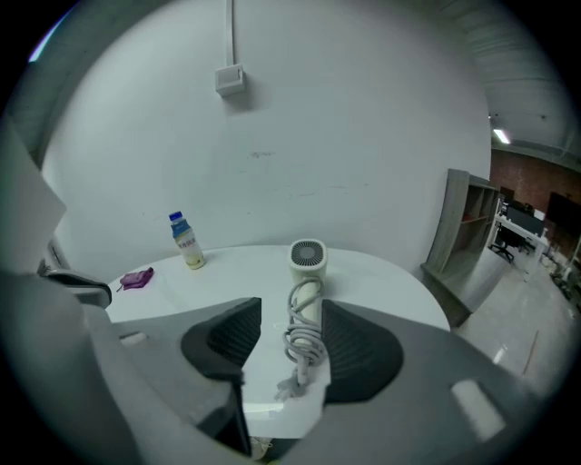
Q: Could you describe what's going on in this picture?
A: A gripper with black ridged fingers reaches over a white table set against a plain pale wall, with a few everyday items on it, including a small purple one at the left. Off to the right, a grey shelving unit stands near an open office area with desks and a reddish-brown wall.
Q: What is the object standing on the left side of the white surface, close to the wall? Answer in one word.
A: Bottle
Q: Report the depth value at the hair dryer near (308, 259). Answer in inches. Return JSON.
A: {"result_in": 9.2}
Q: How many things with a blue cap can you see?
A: There is one.
